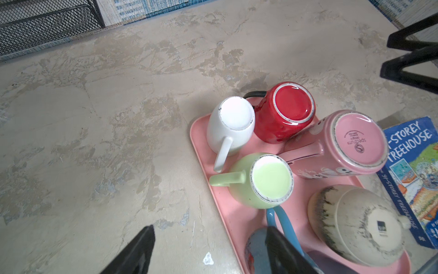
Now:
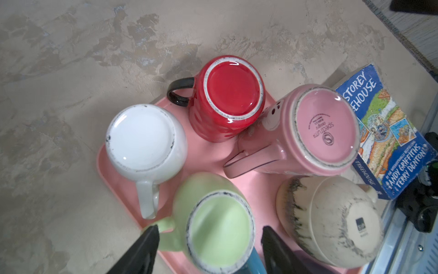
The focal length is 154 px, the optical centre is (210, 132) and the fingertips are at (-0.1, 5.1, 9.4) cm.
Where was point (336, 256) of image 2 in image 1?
[355, 244]
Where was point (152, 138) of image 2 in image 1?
[241, 114]
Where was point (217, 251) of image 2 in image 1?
[267, 187]
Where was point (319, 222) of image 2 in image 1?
[343, 214]
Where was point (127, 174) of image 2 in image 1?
[224, 129]
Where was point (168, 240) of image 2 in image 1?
[236, 175]
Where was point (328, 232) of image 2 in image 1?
[350, 222]
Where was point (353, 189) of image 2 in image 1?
[379, 200]
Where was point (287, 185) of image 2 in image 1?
[321, 190]
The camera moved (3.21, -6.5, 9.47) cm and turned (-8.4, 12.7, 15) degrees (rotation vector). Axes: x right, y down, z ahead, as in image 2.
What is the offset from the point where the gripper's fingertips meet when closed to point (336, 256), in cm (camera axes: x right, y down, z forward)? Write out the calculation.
Match in image 1: (355, 244)
Lens distortion: small
With the camera's turn undone = (355, 244) rotated by (8.4, -12.7, -15) degrees = (310, 171)
Shift in y = 171 − 256 = -85 px
Pixels from centre = 171 − 132 = 39 px
Depth = (focal length × move down − pixels from centre × move ahead) / shift = (154 × (-6.5) − 39 × 9.47) / (-85) = (-1001 − 369.33) / (-85) = -1370.33 / (-85) = 16.1 cm
Right of the camera ≈ 13.4 cm
Down from the camera ≈ 12.2 cm
From the fingertips = (right, down, depth) − fingertips = (13.4, 12.2, 16.1) − (-0.1, 5.1, 9.4) = (13.5, 7.1, 6.7) cm
Would the fingertips close on that exact spot? no
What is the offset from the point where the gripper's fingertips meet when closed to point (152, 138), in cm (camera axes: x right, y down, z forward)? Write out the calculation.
Match in image 1: (241, 114)
Lens distortion: small
With the camera's turn undone = (241, 114) rotated by (8.4, -12.7, -15) degrees = (198, 88)
Shift in y = 88 − 138 = -50 px
Pixels from centre = 88 − 132 = -44 px
Depth = (focal length × move down − pixels from centre × move ahead) / shift = (154 × (-6.5) − (-44) × 9.47) / (-50) = (-1001 − (-416.68)) / (-50) = -584.32 / (-50) = 11.7 cm
Right of the camera = (x − centre x) × depth / focal length = (152 − 210) × 11.7 / 154 = -4.4 cm
Down from the camera = (y − centre y) × depth / focal length = (138 − 132) × 11.7 / 154 = 0.5 cm
From the fingertips = (right, down, depth) − fingertips = (-4.4, 0.5, 11.7) − (-0.1, 5.1, 9.4) = (-4.3, -4.6, 2.3) cm
Would the fingertips close on that exact spot? no
